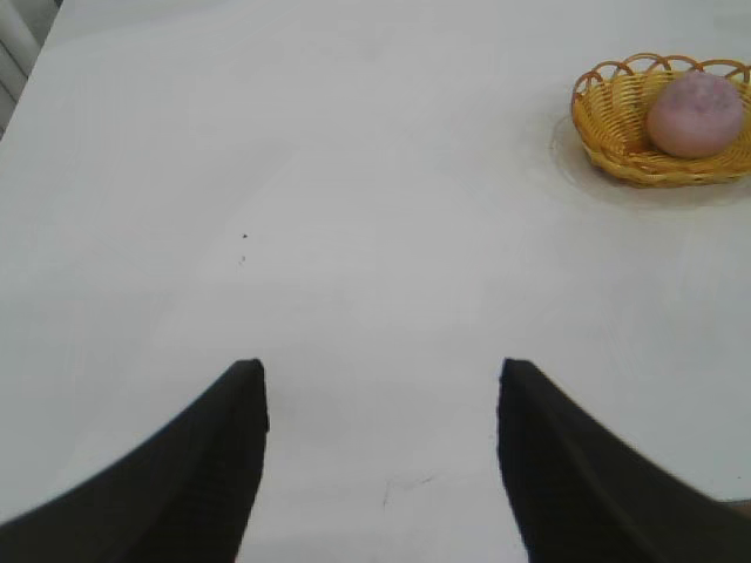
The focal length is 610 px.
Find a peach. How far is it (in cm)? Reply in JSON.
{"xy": [695, 114], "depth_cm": 40.3}
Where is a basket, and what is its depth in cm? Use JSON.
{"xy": [610, 146], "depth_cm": 42.3}
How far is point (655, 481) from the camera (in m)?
0.078
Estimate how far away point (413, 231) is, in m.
0.401
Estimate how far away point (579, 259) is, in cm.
38.6
